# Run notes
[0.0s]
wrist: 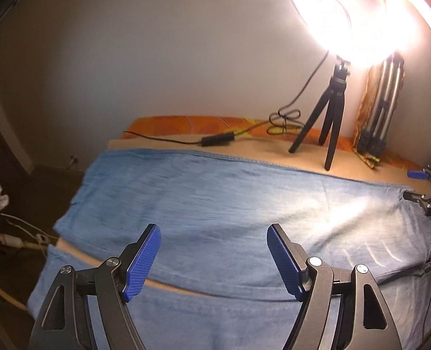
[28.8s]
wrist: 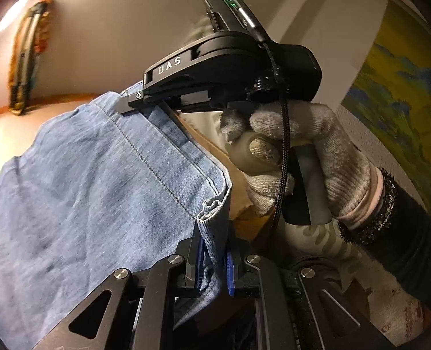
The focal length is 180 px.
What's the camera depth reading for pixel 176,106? 16.5cm
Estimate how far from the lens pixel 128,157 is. 15.0cm
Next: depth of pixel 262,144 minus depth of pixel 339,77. -75.0cm
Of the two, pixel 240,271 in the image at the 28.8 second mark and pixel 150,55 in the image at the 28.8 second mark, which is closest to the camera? Pixel 240,271 in the image at the 28.8 second mark
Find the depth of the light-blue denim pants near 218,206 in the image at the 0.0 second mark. 27.8cm
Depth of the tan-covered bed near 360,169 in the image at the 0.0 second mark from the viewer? 33.2cm
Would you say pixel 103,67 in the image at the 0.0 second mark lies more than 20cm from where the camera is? Yes
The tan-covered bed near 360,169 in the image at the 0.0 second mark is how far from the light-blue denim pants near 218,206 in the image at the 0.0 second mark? 37.0cm
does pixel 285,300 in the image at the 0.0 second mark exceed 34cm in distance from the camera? No
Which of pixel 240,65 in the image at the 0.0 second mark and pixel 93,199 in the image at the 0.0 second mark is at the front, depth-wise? Pixel 93,199 in the image at the 0.0 second mark
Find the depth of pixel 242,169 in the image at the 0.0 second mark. 33.1cm
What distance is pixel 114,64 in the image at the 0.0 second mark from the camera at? 36.8cm
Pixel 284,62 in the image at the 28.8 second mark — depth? 7.9cm
